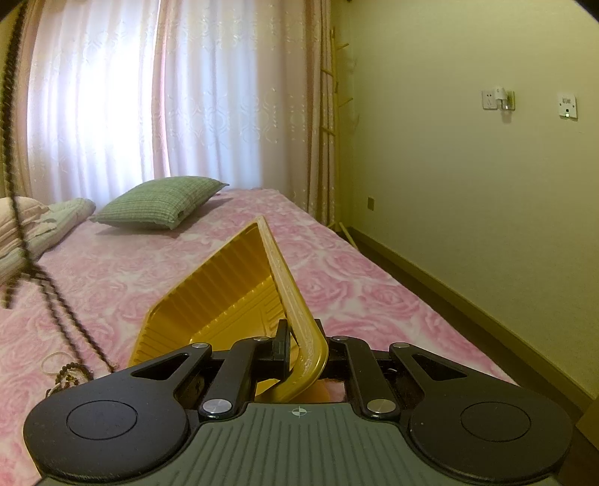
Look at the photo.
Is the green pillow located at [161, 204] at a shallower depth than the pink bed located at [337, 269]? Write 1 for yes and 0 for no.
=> 0
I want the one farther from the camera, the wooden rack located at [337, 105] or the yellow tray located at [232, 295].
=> The wooden rack.
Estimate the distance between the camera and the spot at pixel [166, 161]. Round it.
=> 164 centimeters.
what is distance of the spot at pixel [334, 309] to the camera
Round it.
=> 39 centimeters.
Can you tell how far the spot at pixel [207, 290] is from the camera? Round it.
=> 33 centimeters.
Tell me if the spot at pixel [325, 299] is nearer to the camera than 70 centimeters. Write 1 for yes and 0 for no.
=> 1
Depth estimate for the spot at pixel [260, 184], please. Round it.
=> 193 centimeters.
